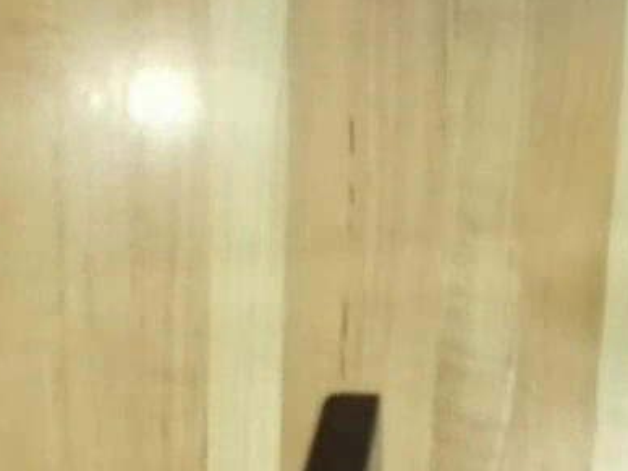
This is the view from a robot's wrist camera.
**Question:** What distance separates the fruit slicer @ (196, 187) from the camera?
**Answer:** I can't spot any fruit slicer.

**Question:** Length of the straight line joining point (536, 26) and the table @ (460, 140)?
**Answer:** Roughly 4.2 centimeters.

